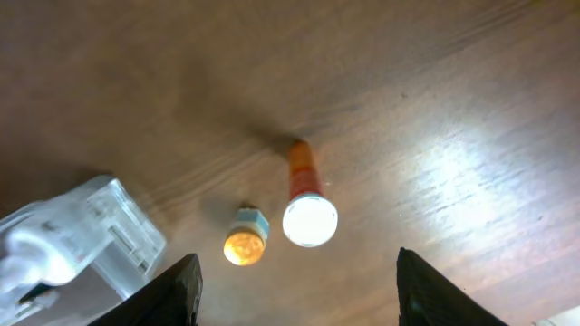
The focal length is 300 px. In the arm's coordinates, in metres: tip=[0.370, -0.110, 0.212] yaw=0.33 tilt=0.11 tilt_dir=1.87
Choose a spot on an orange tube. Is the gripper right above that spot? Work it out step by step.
Orange tube: at (307, 194)
Going straight down, the gripper lands at: (288, 129)
Error right in the image ≈ 0.014 m
Error up in the image ≈ -0.015 m
Image right, in the arm's axes = (cos(yaw), sin(yaw)) = (cos(0.33), sin(0.33)) = (0.946, 0.324)
Image up, in the arm's axes = (-sin(yaw), cos(yaw)) = (-0.324, 0.946)
Move = error right × image right + error up × image up = 0.014 × (0.946, 0.324) + (-0.015) × (-0.324, 0.946) = (0.018, -0.010) m
New position = tip + move = (0.370, -0.110) + (0.018, -0.010) = (0.388, -0.120) m
Distance to move = √(0.018² + (-0.010)²) = 0.021 m
Lined up (within 0.02 m)? 0.021 ≥ 0.02, so no
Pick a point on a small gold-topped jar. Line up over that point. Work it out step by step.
Small gold-topped jar: at (246, 237)
Going straight down, the gripper lands at: (288, 129)
Error right in the image ≈ -0.040 m
Error up in the image ≈ -0.097 m
Image right, in the arm's axes = (cos(yaw), sin(yaw)) = (cos(0.33), sin(0.33)) = (0.946, 0.324)
Image up, in the arm's axes = (-sin(yaw), cos(yaw)) = (-0.324, 0.946)
Move = error right × image right + error up × image up = -0.040 × (0.946, 0.324) + (-0.097) × (-0.324, 0.946) = (-0.006, -0.105) m
New position = tip + move = (0.370, -0.110) + (-0.006, -0.105) = (0.364, -0.215) m
Distance to move = √((-0.006)² + (-0.105)²) = 0.105 m
Lined up before moving (within 0.02 m)? 0.105 ≥ 0.02, so no
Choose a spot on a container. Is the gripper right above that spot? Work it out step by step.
Container: at (137, 237)
Going straight down, the gripper lands at: (288, 129)
Error right in the image ≈ -0.150 m
Error up in the image ≈ -0.103 m
Image right, in the arm's axes = (cos(yaw), sin(yaw)) = (cos(0.33), sin(0.33)) = (0.946, 0.324)
Image up, in the arm's axes = (-sin(yaw), cos(yaw)) = (-0.324, 0.946)
Move = error right × image right + error up × image up = -0.150 × (0.946, 0.324) + (-0.103) × (-0.324, 0.946) = (-0.109, -0.146) m
New position = tip + move = (0.370, -0.110) + (-0.109, -0.146) = (0.261, -0.256) m
Distance to move = √((-0.109)² + (-0.146)²) = 0.182 m
Lined up (within 0.02 m)? 0.182 ≥ 0.02, so no
